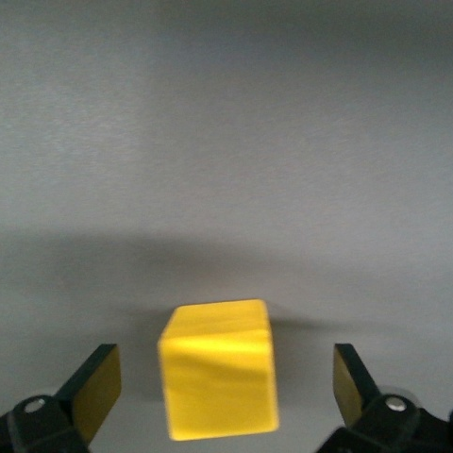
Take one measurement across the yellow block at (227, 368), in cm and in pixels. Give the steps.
Real size ≈ 4.8 cm
Endpoints: (162, 375), (273, 364)
Apparent size = √((273 − 162)² + (375 − 364)²) = 112 px
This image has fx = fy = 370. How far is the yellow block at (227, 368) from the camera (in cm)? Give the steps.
Distance from the camera = focal length × real size / apparent size = 370 × 4.8 / 112 = 15.9 cm
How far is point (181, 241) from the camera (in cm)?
20.5
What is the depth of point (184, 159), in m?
0.201
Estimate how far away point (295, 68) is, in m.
0.198
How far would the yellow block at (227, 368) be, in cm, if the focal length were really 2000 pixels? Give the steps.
Distance from the camera = focal length × real size / apparent size = 2000 × 4.8 / 112 = 85.7 cm
